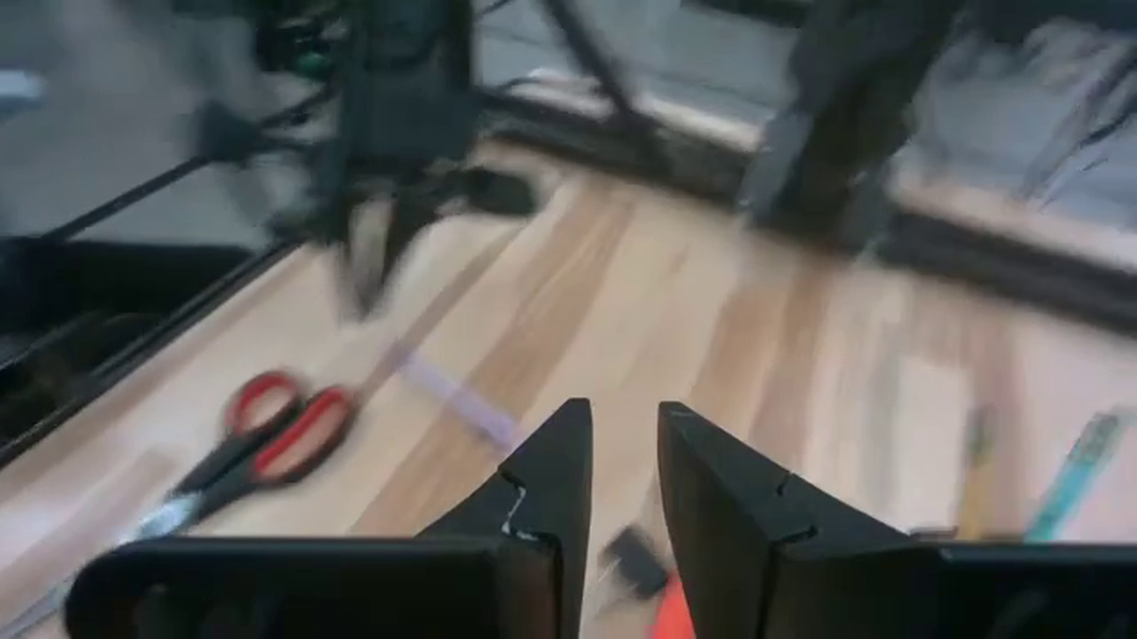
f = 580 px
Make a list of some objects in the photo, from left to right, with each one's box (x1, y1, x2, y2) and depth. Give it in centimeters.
red and black scissors: [130, 371, 355, 540], 32.9 cm
small black block: [604, 527, 668, 600], 29.1 cm
yellow pencil: [956, 408, 993, 541], 37.2 cm
teal marker: [1025, 412, 1125, 541], 37.7 cm

